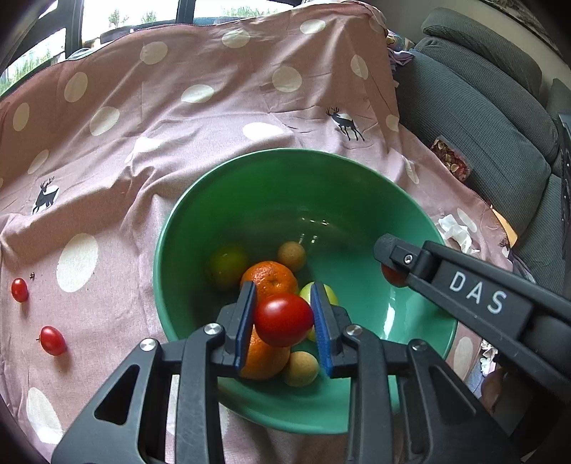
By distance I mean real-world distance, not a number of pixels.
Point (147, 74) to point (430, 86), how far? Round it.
74 cm
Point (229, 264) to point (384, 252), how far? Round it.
11 cm
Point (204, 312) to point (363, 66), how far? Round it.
57 cm
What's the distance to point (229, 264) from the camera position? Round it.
15 cm
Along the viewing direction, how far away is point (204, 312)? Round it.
14 cm
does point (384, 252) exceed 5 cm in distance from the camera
yes
